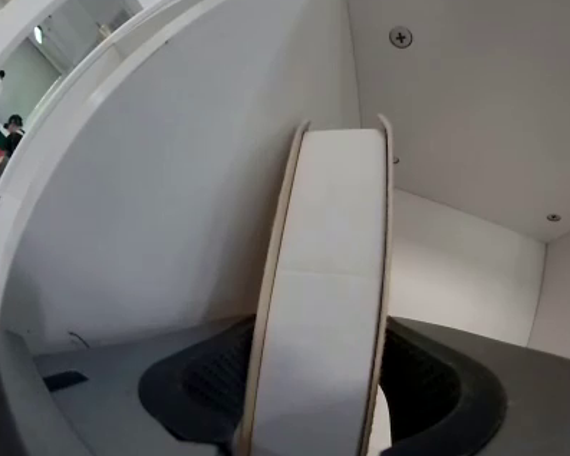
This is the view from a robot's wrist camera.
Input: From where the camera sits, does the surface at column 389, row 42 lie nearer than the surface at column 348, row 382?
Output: nope
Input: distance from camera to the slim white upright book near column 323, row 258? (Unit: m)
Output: 0.087 m
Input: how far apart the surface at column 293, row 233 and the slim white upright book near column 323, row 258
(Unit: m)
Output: 0.017 m
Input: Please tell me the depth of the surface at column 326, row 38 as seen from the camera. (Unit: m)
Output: 0.093 m
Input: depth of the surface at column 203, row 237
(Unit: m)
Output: 0.091 m
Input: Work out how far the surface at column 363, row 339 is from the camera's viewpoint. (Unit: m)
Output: 0.074 m
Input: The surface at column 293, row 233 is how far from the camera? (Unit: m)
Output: 0.094 m
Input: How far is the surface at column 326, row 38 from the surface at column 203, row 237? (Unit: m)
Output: 0.123 m
